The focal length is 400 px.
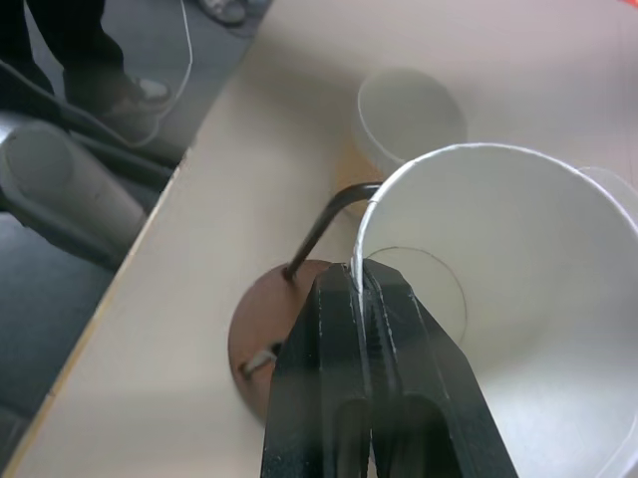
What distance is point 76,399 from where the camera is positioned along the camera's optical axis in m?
0.207

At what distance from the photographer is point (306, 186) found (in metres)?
0.289

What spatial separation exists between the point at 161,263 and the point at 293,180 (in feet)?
0.356

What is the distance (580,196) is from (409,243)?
5.3 centimetres

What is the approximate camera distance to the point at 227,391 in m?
0.224

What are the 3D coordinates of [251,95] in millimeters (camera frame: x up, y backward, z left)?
(115, -314, 49)

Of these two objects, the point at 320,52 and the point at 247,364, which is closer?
the point at 247,364

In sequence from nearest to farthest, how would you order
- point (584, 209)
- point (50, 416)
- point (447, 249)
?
point (584, 209) → point (447, 249) → point (50, 416)

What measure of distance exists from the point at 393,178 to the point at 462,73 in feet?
1.214

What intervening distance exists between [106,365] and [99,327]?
2.3 centimetres

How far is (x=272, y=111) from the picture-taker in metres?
0.313

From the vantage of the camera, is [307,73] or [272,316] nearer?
[272,316]

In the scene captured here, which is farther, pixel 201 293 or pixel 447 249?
pixel 201 293

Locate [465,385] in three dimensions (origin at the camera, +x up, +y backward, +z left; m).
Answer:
(-0.023, -0.060, -0.024)

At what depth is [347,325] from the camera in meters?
0.067

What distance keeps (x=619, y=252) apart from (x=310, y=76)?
0.968ft

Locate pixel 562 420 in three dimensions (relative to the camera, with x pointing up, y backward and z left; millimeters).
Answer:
(-46, -98, -63)

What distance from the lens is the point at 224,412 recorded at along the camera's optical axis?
0.720ft

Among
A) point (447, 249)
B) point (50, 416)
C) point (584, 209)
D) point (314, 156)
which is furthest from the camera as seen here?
point (314, 156)

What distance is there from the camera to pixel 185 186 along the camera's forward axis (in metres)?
0.266

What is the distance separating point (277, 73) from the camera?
0.330m

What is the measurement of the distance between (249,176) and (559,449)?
0.775 ft

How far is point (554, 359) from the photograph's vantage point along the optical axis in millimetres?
111
